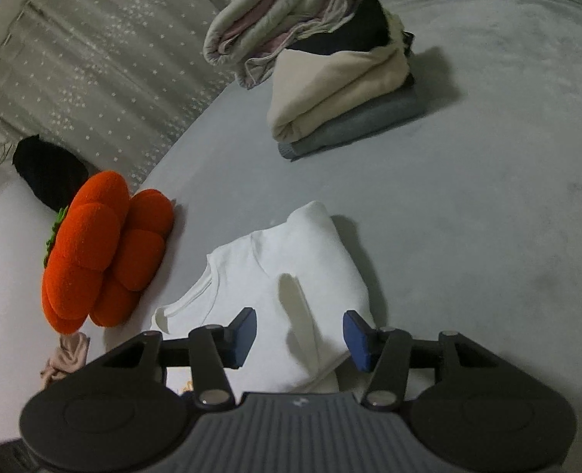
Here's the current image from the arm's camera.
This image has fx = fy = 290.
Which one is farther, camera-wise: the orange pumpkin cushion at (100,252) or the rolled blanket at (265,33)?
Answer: rolled blanket
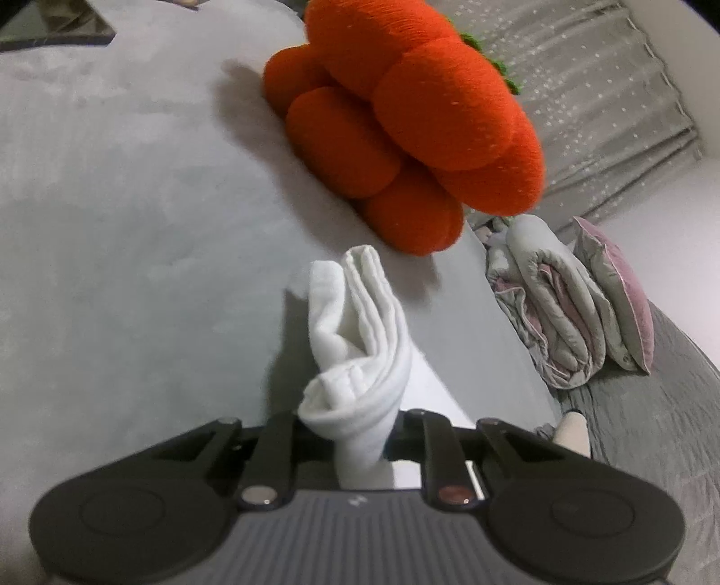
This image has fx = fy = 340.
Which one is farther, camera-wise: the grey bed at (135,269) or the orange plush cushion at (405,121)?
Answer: orange plush cushion
